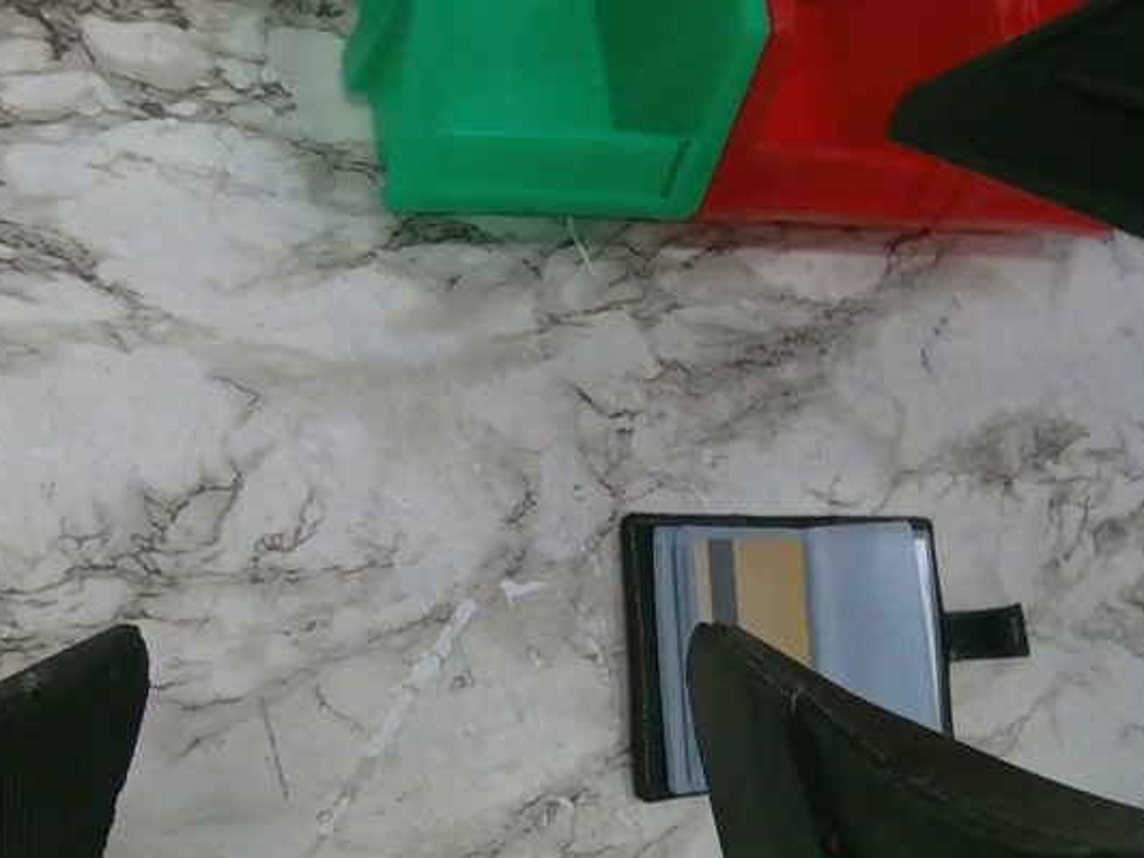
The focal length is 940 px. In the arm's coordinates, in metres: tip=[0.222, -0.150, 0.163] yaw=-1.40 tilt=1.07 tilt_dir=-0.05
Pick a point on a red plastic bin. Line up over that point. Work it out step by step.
Red plastic bin: pixel (811, 162)
Spot straight below the gripper: (246, 655)
Offset right in the picture ≈ 0.190 m
Offset up in the picture ≈ 0.180 m
Picture right, in the arm's axes = (cos(yaw), sin(yaw)) = (cos(-1.40), sin(-1.40)) = (0.170, -0.985)
Picture up, in the arm's axes = (-sin(yaw), cos(yaw)) = (0.985, 0.170)
Move = offset right × picture right + offset up × picture up = 0.190 × (0.170, -0.985) + 0.180 × (0.985, 0.170) = (0.210, -0.157) m
New position = tip + move = (0.222, -0.150) + (0.210, -0.157) = (0.432, -0.307) m
Distance to move = √(0.210² + (-0.157)²) = 0.262 m
Lined up before the move (within 0.02 m)? 0.262 ≥ 0.02, so no
